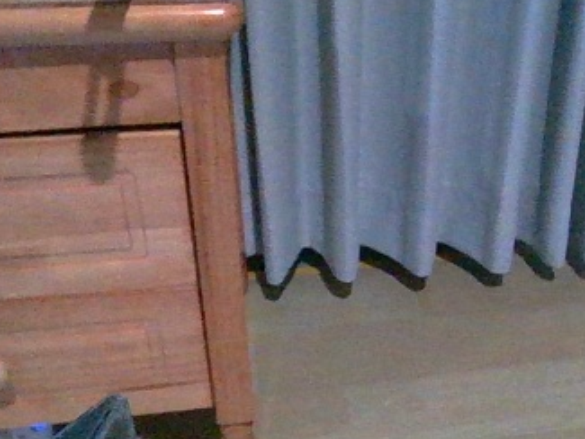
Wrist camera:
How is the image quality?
The image is grainy and a little soft, with fine detail blurred.
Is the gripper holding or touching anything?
No gripper can be seen in the photo, so nothing is shown being held or touched.
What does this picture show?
A wooden cabinet with drawer-like panels stands on a light wood-look floor beside a long blue-grey curtain, with a bit of bluish fabric at the bottom edge.
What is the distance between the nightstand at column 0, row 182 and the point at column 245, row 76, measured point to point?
39.1cm
